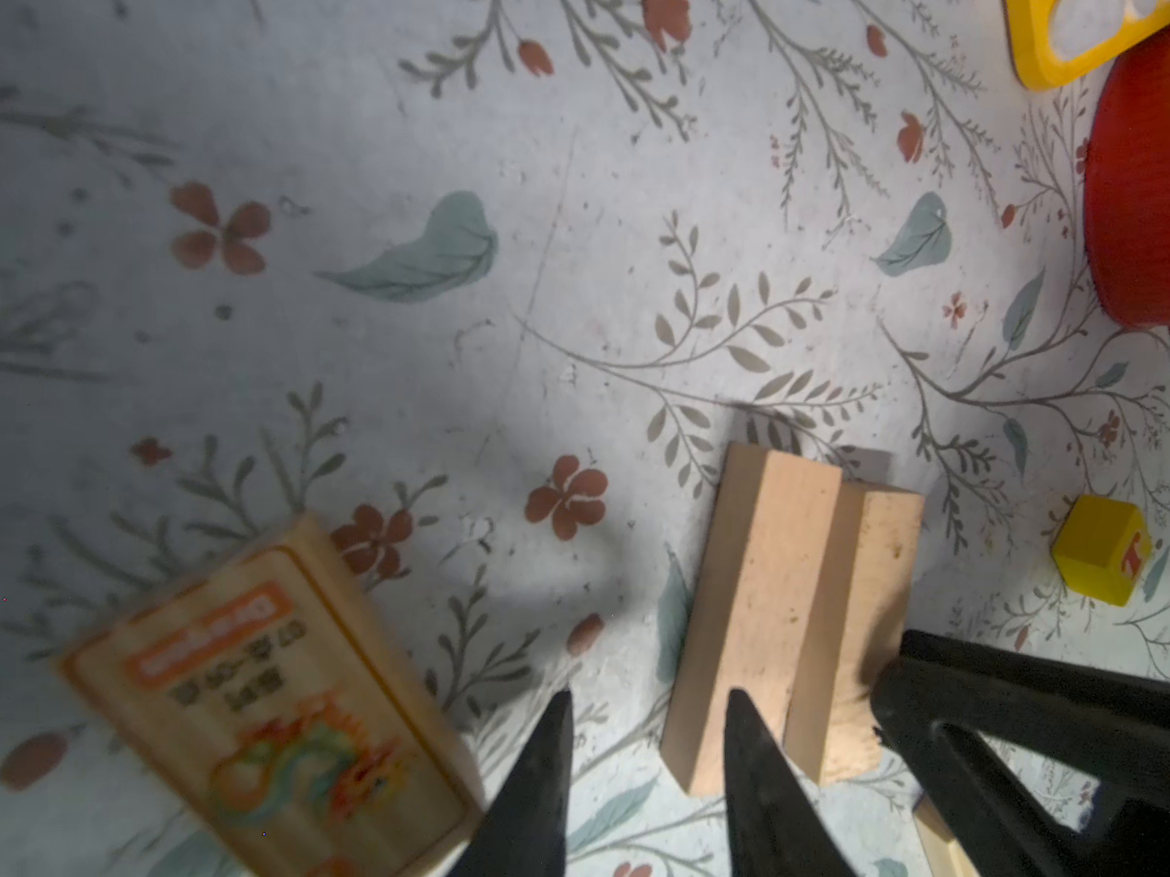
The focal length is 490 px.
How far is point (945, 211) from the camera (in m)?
0.146
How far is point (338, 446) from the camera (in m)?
0.083
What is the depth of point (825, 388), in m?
0.132
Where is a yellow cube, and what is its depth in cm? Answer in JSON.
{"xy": [1101, 551], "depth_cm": 19.0}
